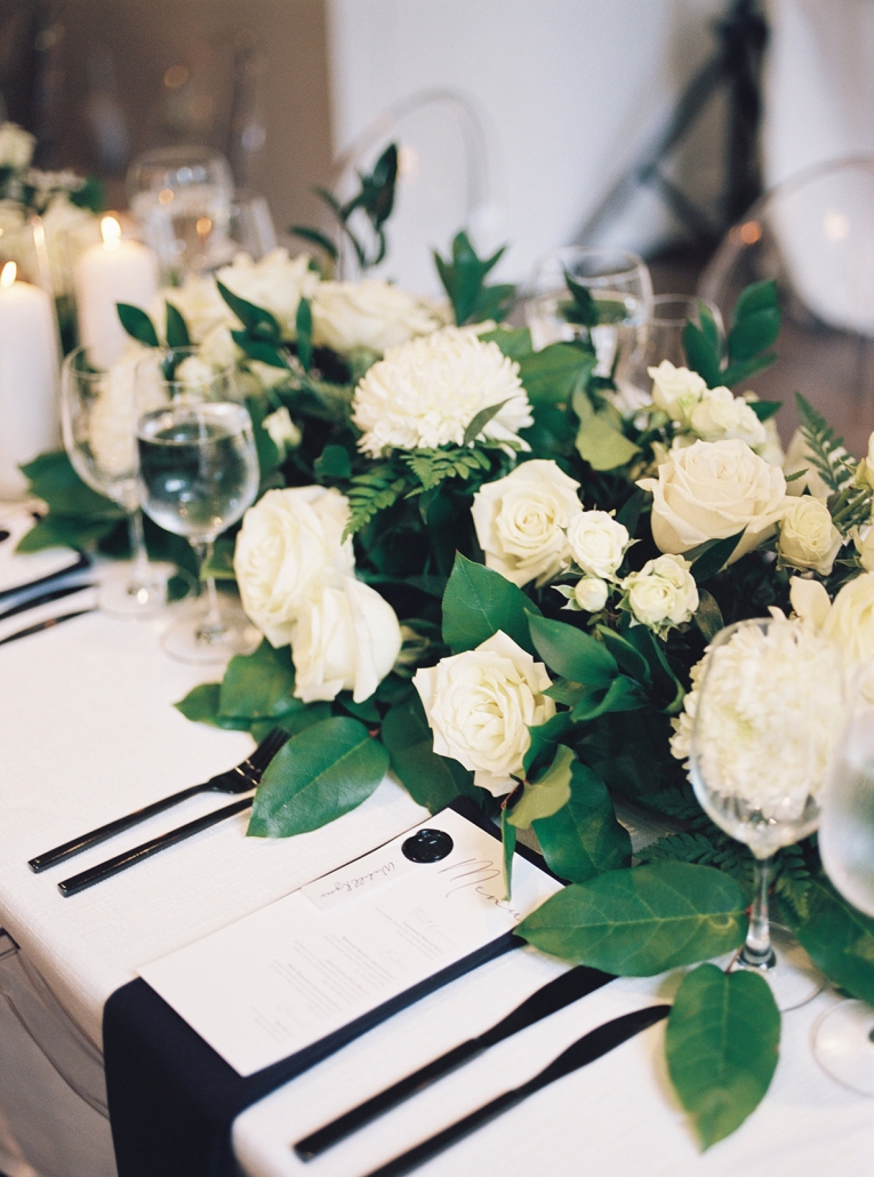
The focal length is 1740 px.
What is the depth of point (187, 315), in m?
1.366
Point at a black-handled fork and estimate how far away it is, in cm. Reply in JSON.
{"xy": [215, 784], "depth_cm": 103.9}
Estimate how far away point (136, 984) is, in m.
0.884
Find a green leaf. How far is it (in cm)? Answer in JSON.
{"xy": [641, 919], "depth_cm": 87.5}
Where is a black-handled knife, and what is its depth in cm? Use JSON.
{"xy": [457, 1057], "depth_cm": 83.0}
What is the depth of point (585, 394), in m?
1.183
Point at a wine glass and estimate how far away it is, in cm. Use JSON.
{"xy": [767, 761], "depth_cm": 80.1}
